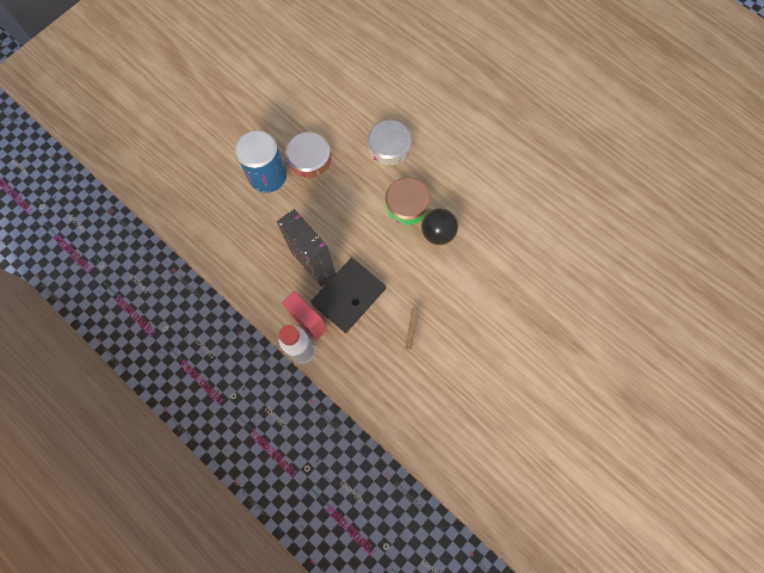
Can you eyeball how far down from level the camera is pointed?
around 73°
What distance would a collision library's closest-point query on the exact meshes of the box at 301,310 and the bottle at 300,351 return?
around 0.7 centimetres
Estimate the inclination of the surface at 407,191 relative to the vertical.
around 90°
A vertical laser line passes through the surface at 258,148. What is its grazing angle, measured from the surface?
around 90°
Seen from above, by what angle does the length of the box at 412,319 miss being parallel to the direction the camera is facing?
around 13°
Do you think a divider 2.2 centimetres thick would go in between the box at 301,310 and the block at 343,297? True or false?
false
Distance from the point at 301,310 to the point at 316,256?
around 9.6 centimetres
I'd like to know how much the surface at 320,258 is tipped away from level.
around 89°
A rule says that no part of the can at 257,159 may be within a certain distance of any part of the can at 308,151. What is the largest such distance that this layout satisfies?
around 0.8 centimetres
